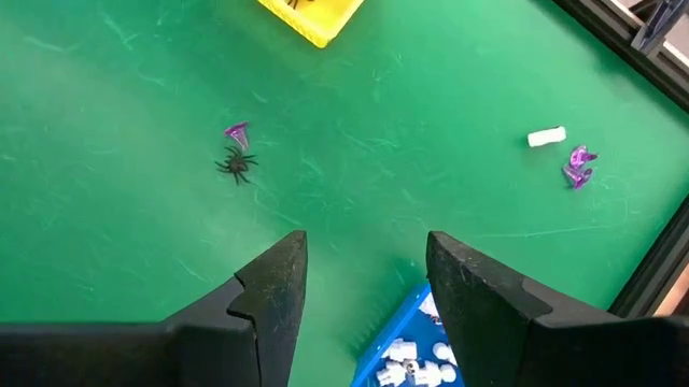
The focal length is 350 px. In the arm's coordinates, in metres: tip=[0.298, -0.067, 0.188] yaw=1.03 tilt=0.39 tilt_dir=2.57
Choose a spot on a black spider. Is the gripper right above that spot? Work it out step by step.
Black spider: pixel (238, 161)
Where the gripper would land: (352, 219)
Offset right in the image ≈ -0.097 m
Offset up in the image ≈ 0.049 m
Image right, in the arm's axes = (cos(yaw), sin(yaw)) = (cos(1.03), sin(1.03)) = (0.515, 0.857)
Image up, in the arm's axes = (-sin(yaw), cos(yaw)) = (-0.857, 0.515)
Move = offset right · image right + offset up · image up = -0.097 · (0.515, 0.857) + 0.049 · (-0.857, 0.515) = (-0.092, -0.058) m
Goal = tip + move = (0.298, -0.067) + (-0.092, -0.058) = (0.206, -0.125) m
Distance to move = √((-0.092)² + (-0.058)²) = 0.109 m
Lined up (within 0.02 m)? 0.109 ≥ 0.02, so no
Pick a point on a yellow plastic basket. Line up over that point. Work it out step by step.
Yellow plastic basket: pixel (319, 17)
Where the gripper would land: (352, 219)
Offset right in the image ≈ -0.029 m
Offset up in the image ≈ 0.175 m
Image right, in the arm's axes = (cos(yaw), sin(yaw)) = (cos(1.03), sin(1.03)) = (0.515, 0.857)
Image up, in the arm's axes = (-sin(yaw), cos(yaw)) = (-0.857, 0.515)
Move = offset right · image right + offset up · image up = -0.029 · (0.515, 0.857) + 0.175 · (-0.857, 0.515) = (-0.165, 0.065) m
Goal = tip + move = (0.298, -0.067) + (-0.165, 0.065) = (0.133, -0.002) m
Distance to move = √((-0.165)² + 0.065²) = 0.177 m
Lined up already (within 0.02 m)? 0.177 ≥ 0.02, so no
